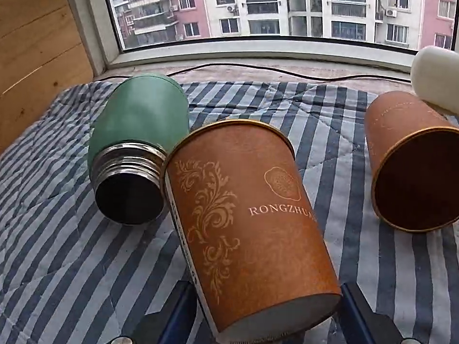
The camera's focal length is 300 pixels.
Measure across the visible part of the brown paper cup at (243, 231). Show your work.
True size ≈ 5.2 cm
Edges: (183, 252), (311, 208)
Size in pixels = √((311 - 183)² + (252 - 208)²) = 135 px
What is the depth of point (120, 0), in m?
0.444
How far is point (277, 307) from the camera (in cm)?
8.9
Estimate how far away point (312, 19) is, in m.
0.407
